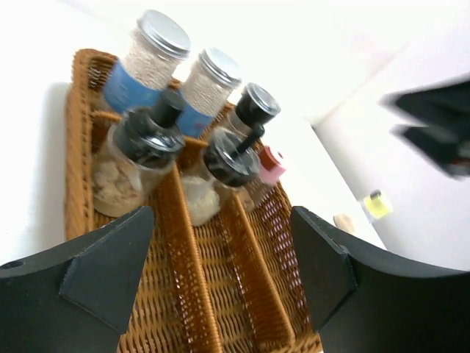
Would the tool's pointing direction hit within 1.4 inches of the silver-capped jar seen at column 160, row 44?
No.
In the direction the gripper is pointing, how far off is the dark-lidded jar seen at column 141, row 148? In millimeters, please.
88
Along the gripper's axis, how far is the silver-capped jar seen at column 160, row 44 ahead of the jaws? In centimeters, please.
20.2
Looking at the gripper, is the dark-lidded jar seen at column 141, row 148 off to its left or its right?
left
